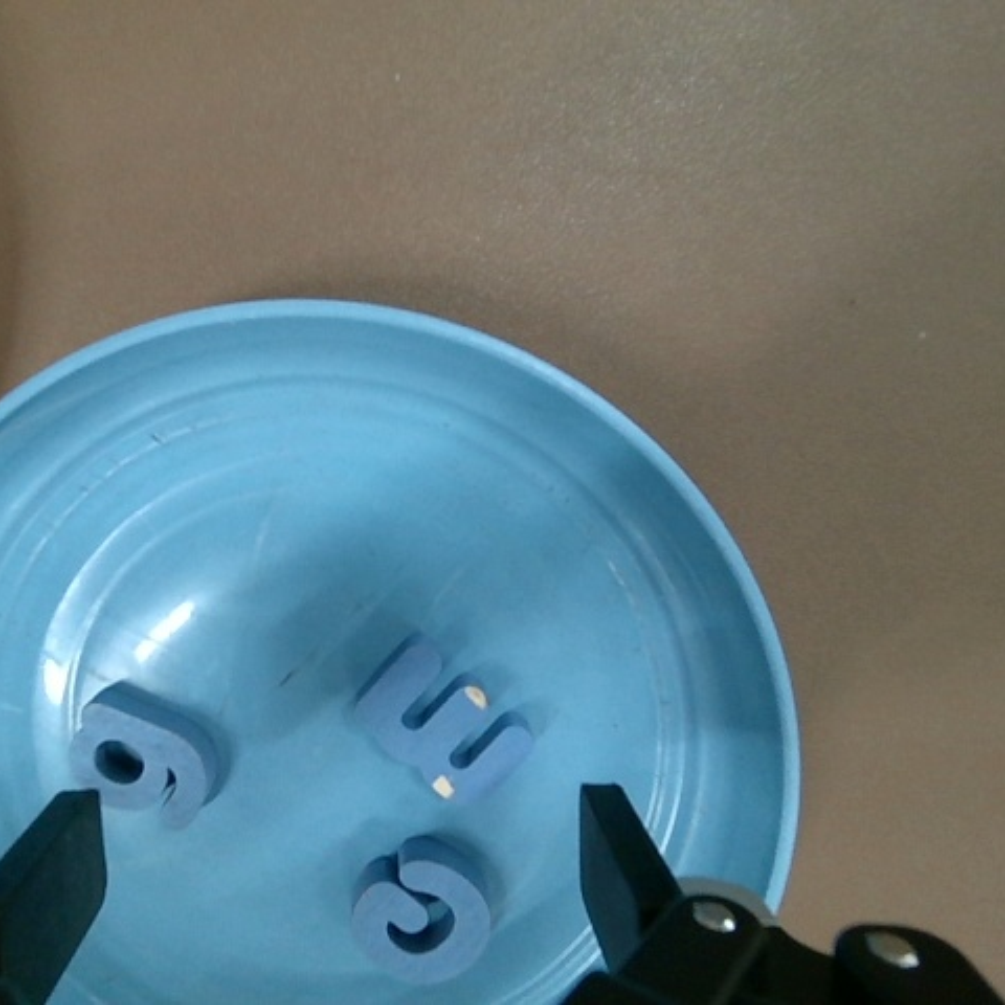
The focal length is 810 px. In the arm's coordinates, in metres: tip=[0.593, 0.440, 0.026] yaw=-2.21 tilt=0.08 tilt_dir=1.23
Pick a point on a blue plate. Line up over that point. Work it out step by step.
Blue plate: at (233, 501)
Going straight down, the gripper lands at: (354, 748)
Error right in the image ≈ -0.026 m
Error up in the image ≈ 0.058 m
Image right, in the arm's axes = (cos(yaw), sin(yaw)) = (cos(-2.21), sin(-2.21)) = (-0.597, -0.803)
Image up, in the arm's axes = (-sin(yaw), cos(yaw)) = (0.803, -0.597)
Move = error right × image right + error up × image up = -0.026 × (-0.597, -0.803) + 0.058 × (0.803, -0.597) = (0.062, -0.014) m
Target = tip + move = (0.593, 0.440) + (0.062, -0.014) = (0.655, 0.426) m
Length of the move = √(0.062² + (-0.014)²) = 0.064 m
Already lined up (within 0.02 m)? 0.064 ≥ 0.02, so no
